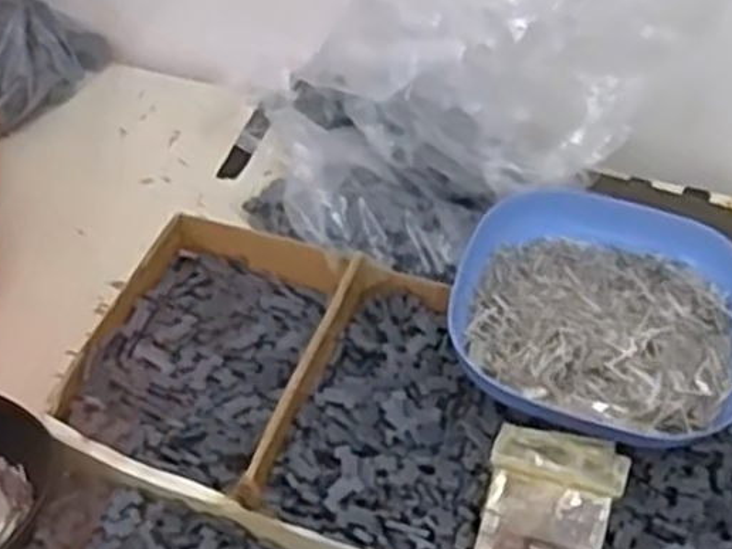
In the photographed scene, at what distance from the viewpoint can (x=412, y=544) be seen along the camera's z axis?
0.45 m

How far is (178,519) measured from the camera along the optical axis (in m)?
0.46

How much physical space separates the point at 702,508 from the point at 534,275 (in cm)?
13.8

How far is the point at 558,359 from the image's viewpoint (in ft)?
1.66

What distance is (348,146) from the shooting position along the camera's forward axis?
0.62m

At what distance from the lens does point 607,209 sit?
556mm

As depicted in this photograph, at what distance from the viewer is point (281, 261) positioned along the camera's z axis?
22.87 inches

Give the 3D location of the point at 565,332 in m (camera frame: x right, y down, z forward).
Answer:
(0.096, 0.030, 0.512)

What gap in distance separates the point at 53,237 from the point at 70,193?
0.134ft

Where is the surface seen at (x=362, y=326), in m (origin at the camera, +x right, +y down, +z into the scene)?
(-0.005, 0.029, 0.540)

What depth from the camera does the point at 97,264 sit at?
604 mm

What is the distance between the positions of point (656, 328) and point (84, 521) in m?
0.30

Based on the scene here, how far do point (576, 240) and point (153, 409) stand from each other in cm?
24.3

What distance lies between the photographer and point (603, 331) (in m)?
0.51

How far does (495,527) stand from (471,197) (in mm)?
244

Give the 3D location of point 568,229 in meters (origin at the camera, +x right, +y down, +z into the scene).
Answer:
(0.104, -0.023, 0.555)

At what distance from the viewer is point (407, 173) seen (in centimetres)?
61.1
